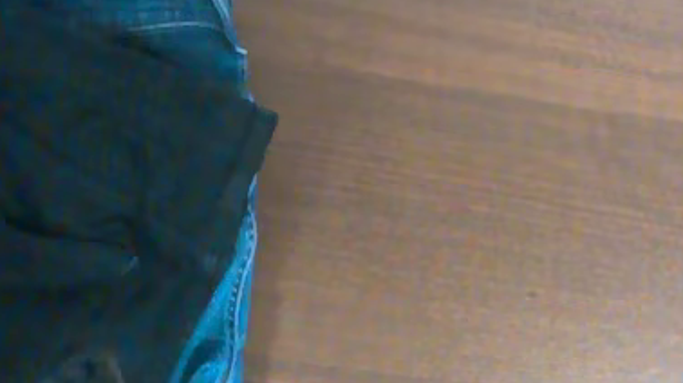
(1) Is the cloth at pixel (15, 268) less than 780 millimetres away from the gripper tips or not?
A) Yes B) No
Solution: A
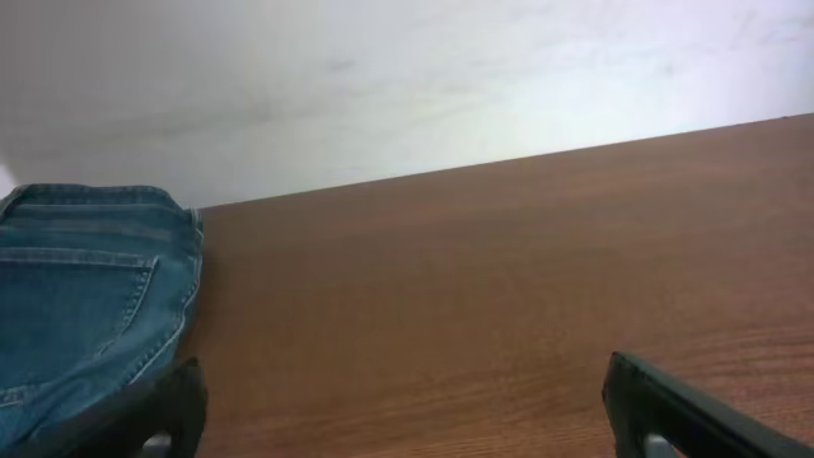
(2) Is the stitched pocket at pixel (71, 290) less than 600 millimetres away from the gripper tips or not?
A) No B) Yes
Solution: B
